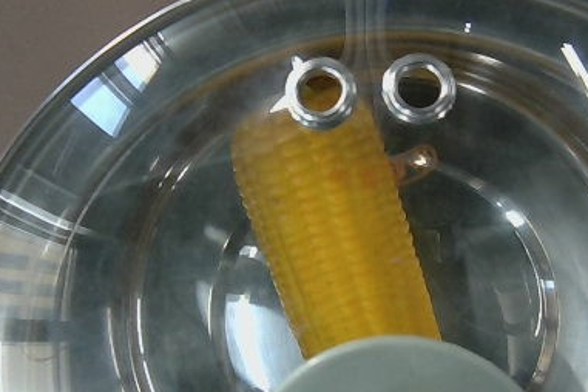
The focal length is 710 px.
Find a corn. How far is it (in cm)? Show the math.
Position in the image: (335, 236)
Edge pixels: (261, 251), (404, 211)
Apparent size = √((404 − 261)² + (251 − 211)²) = 148 px
Physical size ≈ 4.8 cm
Distance = focal length × physical size ÷ apparent size = 710 × 4.8 ÷ 148 = 23.0 cm
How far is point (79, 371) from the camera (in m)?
0.219
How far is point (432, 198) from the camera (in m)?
0.275
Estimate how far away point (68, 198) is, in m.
0.189
